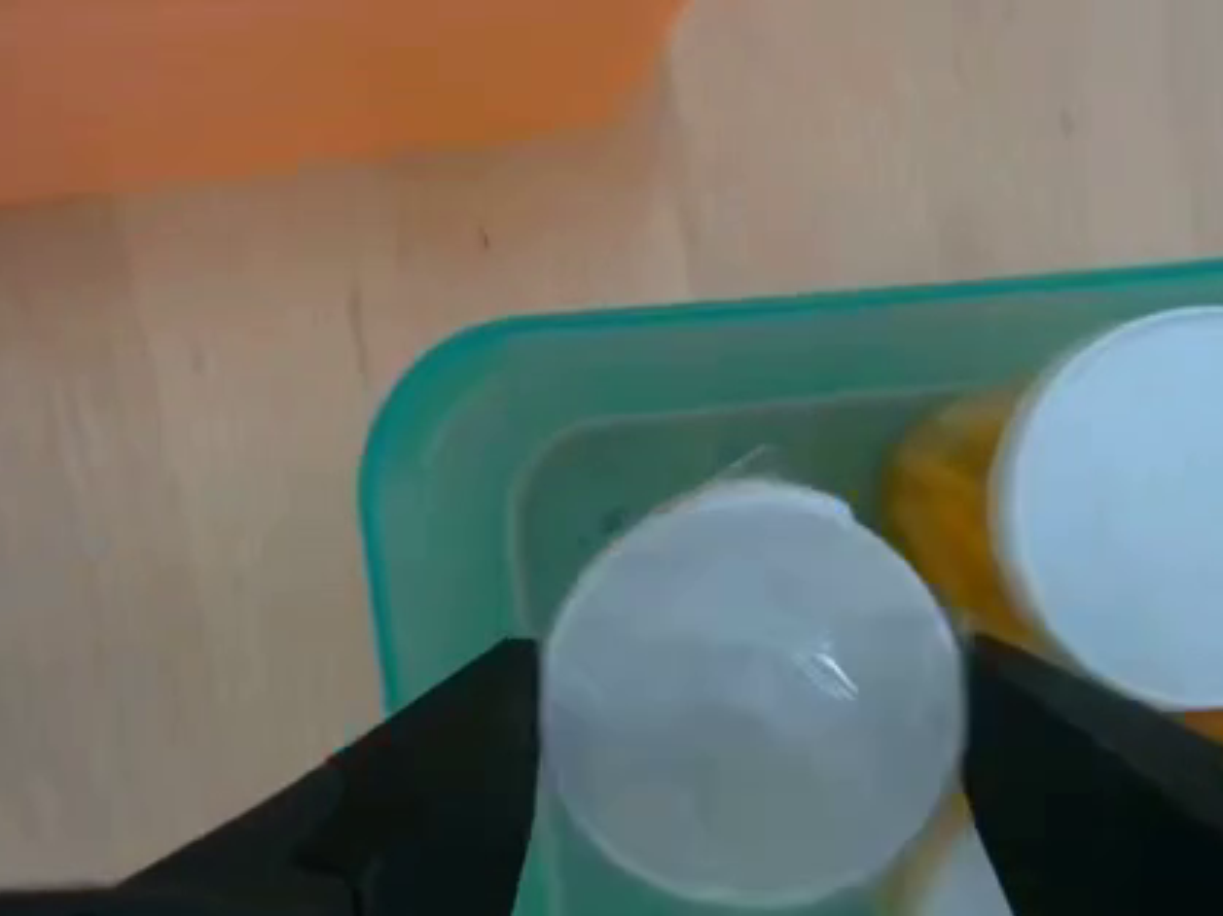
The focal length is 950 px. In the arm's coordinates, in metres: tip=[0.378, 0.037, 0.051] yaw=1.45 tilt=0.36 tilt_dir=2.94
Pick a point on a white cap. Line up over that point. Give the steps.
White cap: pixel (754, 692)
Going straight down, the gripper lands at: (762, 687)
Offset right in the image ≈ -0.002 m
Offset up in the image ≈ 0.002 m
Image right, in the arm's axes = (cos(yaw), sin(yaw)) = (cos(1.45), sin(1.45)) = (0.121, 0.993)
Image up, in the arm's axes = (-sin(yaw), cos(yaw)) = (-0.993, 0.121)
Move = offset right × image right + offset up × image up = -0.002 × (0.121, 0.993) + 0.002 × (-0.993, 0.121) = (-0.002, -0.002) m
Goal = tip + move = (0.378, 0.037) + (-0.002, -0.002) = (0.376, 0.035) m
Length of the move = √((-0.002)² + (-0.002)²) = 0.003 m
Already lined up (within 0.02 m)? 0.003 < 0.02, so yes
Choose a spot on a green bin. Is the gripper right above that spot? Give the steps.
Green bin: pixel (439, 439)
Going straight down, the gripper lands at: (762, 687)
Offset right in the image ≈ -0.050 m
Offset up in the image ≈ 0.034 m
Image right, in the arm's axes = (cos(yaw), sin(yaw)) = (cos(1.45), sin(1.45)) = (0.121, 0.993)
Image up, in the arm's axes = (-sin(yaw), cos(yaw)) = (-0.993, 0.121)
Move = offset right × image right + offset up × image up = -0.050 × (0.121, 0.993) + 0.034 × (-0.993, 0.121) = (-0.040, -0.046) m
Goal = tip + move = (0.378, 0.037) + (-0.040, -0.046) = (0.338, -0.009) m
Length of the move = √((-0.040)² + (-0.046)²) = 0.061 m
Lined up (within 0.02 m)? 0.061 ≥ 0.02, so no
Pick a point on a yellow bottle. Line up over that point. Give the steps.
Yellow bottle: pixel (1201, 511)
Going straight down, the gripper lands at: (762, 687)
Offset right in the image ≈ 0.049 m
Offset up in the image ≈ 0.020 m
Image right, in the arm's axes = (cos(yaw), sin(yaw)) = (cos(1.45), sin(1.45)) = (0.121, 0.993)
Image up, in the arm's axes = (-sin(yaw), cos(yaw)) = (-0.993, 0.121)
Move = offset right × image right + offset up × image up = 0.049 × (0.121, 0.993) + 0.020 × (-0.993, 0.121) = (-0.014, 0.051) m
Goal = tip + move = (0.378, 0.037) + (-0.014, 0.051) = (0.364, 0.088) m
Length of the move = √((-0.014)² + 0.051²) = 0.053 m
Already lined up (within 0.02 m)? 0.053 ≥ 0.02, so no
